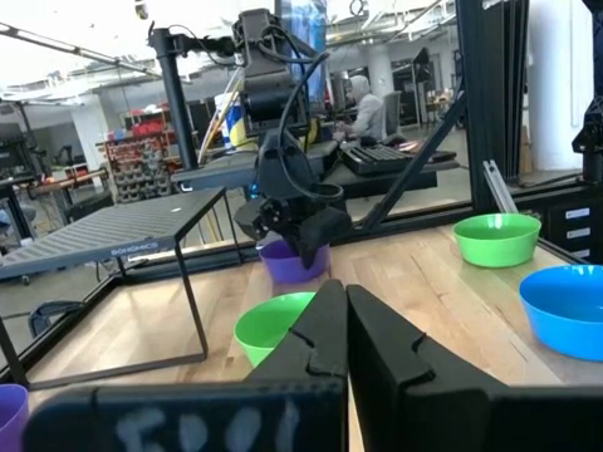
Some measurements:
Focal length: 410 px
In end-effector terms, how much left/right and up/down until the tool tip points at the green bowl at 265,322 (cm)?
left: 6.5 centimetres / down: 20.3 centimetres
In end-effector terms, how much left/right and up/down until the tool tip points at the blue bowl at 598,306 (cm)?
right: 27.7 centimetres / down: 15.6 centimetres
What forward advance puts the fingertips level with the blue bowl at 598,306 (cm)?
about 25.9 centimetres
How far forward until the jaws are level with the green bowl at 265,322 (cm)?
about 30.6 centimetres
